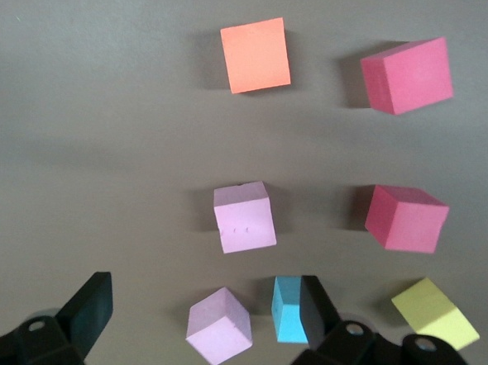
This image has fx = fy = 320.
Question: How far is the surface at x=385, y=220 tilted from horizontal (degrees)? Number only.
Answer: 88

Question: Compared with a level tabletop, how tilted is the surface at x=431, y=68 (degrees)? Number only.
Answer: 2

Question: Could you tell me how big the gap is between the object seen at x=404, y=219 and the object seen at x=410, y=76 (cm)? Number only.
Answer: 9.8

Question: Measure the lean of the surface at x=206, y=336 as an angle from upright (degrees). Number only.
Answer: 88

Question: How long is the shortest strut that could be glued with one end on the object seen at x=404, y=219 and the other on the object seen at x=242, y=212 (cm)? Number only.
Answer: 12.4

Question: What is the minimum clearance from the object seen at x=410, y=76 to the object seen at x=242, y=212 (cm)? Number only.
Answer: 15.2

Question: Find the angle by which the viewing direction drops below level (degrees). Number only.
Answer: 70

